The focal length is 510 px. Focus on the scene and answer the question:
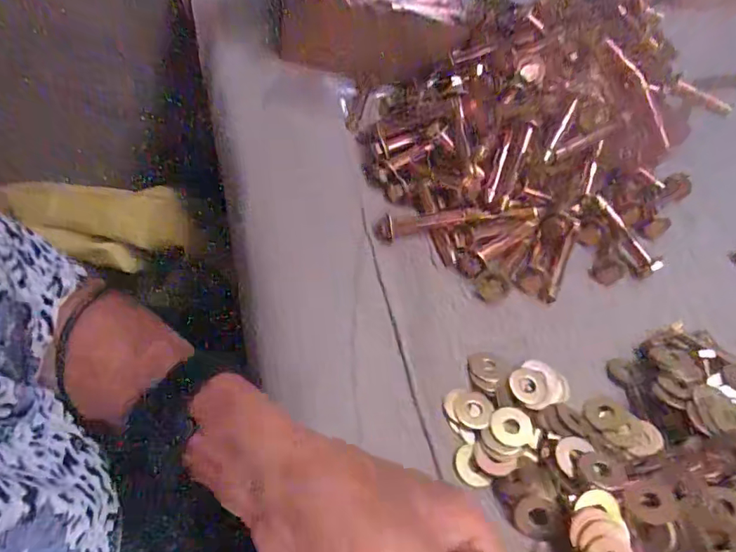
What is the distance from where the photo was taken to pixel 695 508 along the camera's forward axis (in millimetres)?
230

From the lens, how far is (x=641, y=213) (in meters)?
0.371

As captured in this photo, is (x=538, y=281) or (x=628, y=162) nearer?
(x=538, y=281)

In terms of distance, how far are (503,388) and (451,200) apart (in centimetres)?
12.7

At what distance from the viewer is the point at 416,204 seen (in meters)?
0.342

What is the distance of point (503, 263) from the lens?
1.086ft

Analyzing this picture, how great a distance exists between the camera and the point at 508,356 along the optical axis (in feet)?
0.982

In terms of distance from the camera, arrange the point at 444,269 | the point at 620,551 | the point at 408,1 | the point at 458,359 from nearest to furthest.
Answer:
the point at 620,551
the point at 458,359
the point at 444,269
the point at 408,1

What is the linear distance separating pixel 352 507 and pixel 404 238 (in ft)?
0.607

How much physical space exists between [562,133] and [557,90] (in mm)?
29

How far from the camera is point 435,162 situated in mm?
346

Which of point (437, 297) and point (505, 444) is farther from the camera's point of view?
point (437, 297)

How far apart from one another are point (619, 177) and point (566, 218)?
0.079 m

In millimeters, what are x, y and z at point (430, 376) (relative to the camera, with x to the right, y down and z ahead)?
(36, 57, 288)

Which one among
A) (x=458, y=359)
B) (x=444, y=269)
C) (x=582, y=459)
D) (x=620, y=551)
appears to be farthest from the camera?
(x=444, y=269)

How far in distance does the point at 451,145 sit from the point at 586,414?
18.7cm

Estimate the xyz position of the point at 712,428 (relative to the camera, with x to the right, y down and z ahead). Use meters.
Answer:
(0.176, 0.078, 0.265)

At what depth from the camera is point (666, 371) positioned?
0.295 m

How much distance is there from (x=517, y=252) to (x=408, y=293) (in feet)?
0.261

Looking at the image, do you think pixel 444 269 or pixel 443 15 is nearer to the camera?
pixel 444 269

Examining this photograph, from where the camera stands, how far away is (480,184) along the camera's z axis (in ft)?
1.130

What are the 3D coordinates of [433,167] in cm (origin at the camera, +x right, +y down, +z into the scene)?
(4.4, -7.4, 34.5)

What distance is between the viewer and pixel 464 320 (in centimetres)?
31.2
